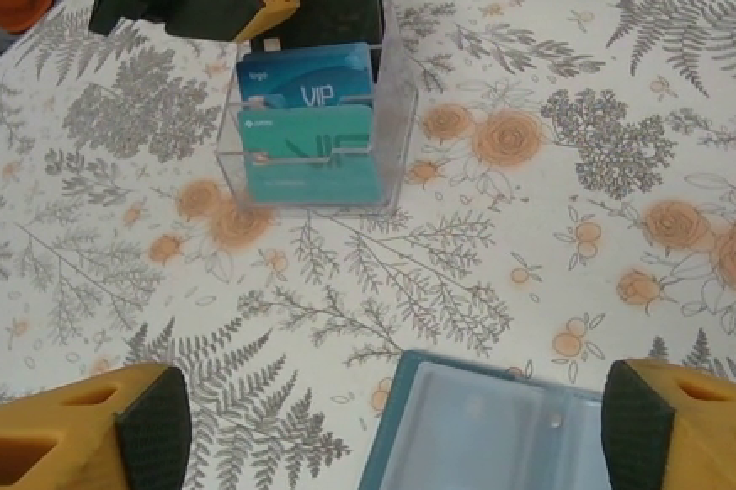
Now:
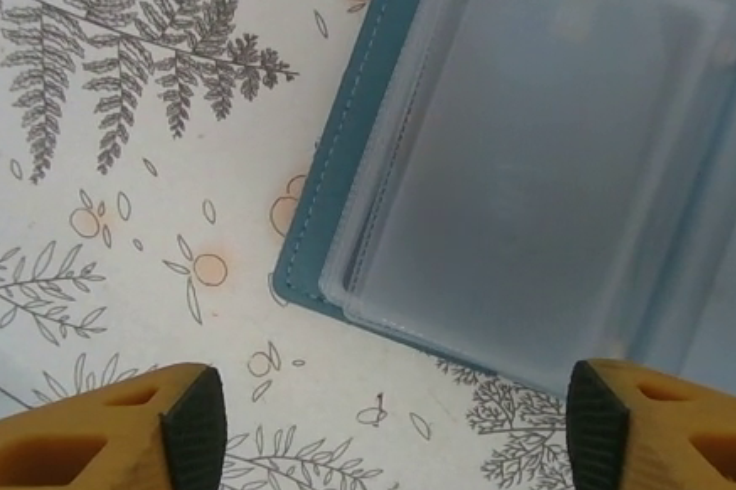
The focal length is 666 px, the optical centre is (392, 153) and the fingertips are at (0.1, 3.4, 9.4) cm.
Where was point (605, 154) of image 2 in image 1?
[495, 479]
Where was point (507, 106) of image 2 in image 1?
[446, 456]
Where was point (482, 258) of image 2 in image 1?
out of view
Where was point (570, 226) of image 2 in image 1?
out of view
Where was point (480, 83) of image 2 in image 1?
[433, 445]
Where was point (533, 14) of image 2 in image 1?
[455, 408]
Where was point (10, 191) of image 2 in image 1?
out of view
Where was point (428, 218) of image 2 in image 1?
out of view
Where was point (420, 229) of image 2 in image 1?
out of view
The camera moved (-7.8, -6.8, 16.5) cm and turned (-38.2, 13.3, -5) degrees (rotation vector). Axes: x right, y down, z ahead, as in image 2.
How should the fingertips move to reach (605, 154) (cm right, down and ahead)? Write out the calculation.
In image 1: (495, 479)
Lens distortion: small
Corrected for the turn = (495, 479) rotated by (38.2, -13.3, 5) degrees = (325, 8)
Shift in x = 325 - 605 = -280 px
Pixels from centre = 325 - 392 = -67 px
Depth = (focal length * move right - pixels from centre * move ahead) / shift = (666 * (-7.8) - (-67) * 16.5) / (-280) = (-5194.8 - (-1105.5)) / (-280) = -4089.3 / (-280) = 14.6 cm
Right of the camera = (x - centre x) * depth / focal length = (605 - 392) * 14.6 / 666 = 4.7 cm
Down from the camera = (y - centre y) * depth / focal length = (154 - 153) * 14.6 / 666 = 0.0 cm
Offset = (right, down, depth) - fingertips = (4.7, 0.0, 14.6) - (0.1, 3.4, 9.4) = (4.6, -3.4, 5.2) cm
Would the fingertips close on that exact spot? no
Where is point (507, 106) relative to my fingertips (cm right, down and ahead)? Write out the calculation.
In image 1: (446, 456)
Lens distortion: small
Corrected for the turn = (446, 456) rotated by (38.2, -13.3, 5) degrees = (280, -14)
Shift in x = 280 - 507 = -227 px
Pixels from centre = 280 - 392 = -112 px
Depth = (focal length * move right - pixels from centre * move ahead) / shift = (666 * (-7.8) - (-112) * 16.5) / (-227) = (-5194.8 - (-1848)) / (-227) = -3346.8 / (-227) = 14.7 cm
Right of the camera = (x - centre x) * depth / focal length = (507 - 392) * 14.7 / 666 = 2.5 cm
Down from the camera = (y - centre y) * depth / focal length = (106 - 153) * 14.7 / 666 = -1.0 cm
Offset = (right, down, depth) - fingertips = (2.5, -1.0, 14.7) - (0.1, 3.4, 9.4) = (2.4, -4.4, 5.3) cm
Would the fingertips close on that exact spot? no
